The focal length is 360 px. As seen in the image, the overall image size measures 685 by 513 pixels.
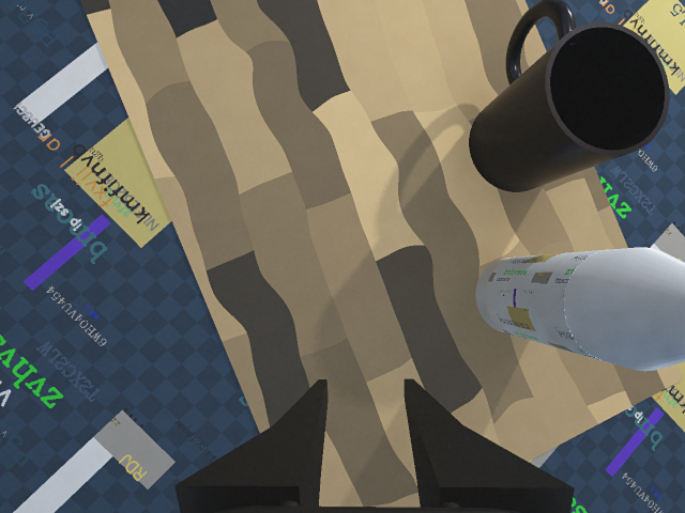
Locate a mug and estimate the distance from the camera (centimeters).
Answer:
(588, 97), 24.9 centimeters

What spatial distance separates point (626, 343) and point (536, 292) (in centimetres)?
5.2

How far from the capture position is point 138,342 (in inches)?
9.74

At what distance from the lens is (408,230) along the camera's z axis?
0.27 metres

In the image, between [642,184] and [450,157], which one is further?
[642,184]

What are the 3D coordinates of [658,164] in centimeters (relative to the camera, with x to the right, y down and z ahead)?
(26.6, -7.8, 30.2)

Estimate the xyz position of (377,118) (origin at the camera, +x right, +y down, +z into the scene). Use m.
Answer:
(0.027, -0.106, 0.274)

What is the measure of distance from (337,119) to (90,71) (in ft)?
0.58

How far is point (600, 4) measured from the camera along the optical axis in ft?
0.99

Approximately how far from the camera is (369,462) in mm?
260

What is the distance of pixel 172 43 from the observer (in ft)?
0.85

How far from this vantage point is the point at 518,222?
0.28 m

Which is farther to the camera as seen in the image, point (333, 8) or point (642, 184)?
point (642, 184)

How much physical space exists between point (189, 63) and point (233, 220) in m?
0.12

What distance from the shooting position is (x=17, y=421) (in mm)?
236

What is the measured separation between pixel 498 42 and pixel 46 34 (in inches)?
13.18

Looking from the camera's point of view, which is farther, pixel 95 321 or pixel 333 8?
pixel 333 8

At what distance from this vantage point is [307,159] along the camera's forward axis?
0.27m

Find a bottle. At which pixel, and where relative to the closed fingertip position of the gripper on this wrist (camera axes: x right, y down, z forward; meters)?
[592,304], offset (0.106, -0.033, 0.018)
